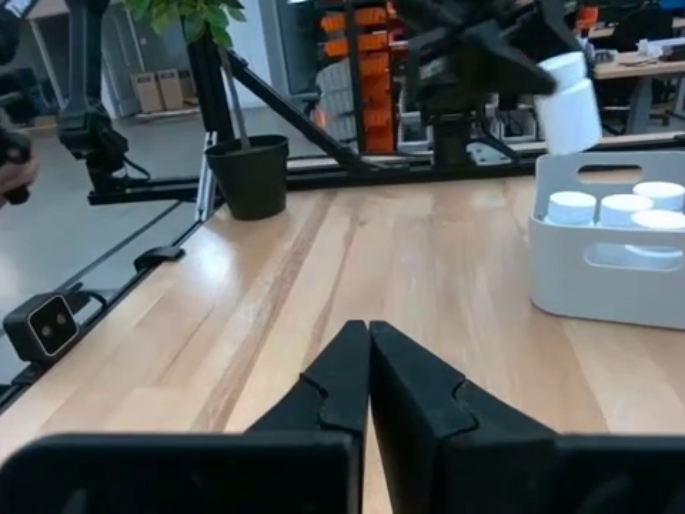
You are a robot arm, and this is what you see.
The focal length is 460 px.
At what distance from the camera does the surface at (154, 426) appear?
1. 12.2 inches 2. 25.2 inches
1
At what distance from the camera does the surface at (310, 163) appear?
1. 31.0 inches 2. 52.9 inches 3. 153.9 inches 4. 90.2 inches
1
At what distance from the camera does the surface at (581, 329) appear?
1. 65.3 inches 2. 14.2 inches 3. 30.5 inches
2
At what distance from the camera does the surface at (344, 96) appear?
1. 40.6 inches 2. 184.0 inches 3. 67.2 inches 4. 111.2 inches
4
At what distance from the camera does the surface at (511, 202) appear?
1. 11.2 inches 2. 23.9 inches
2
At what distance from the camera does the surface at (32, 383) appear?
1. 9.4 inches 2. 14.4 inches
2
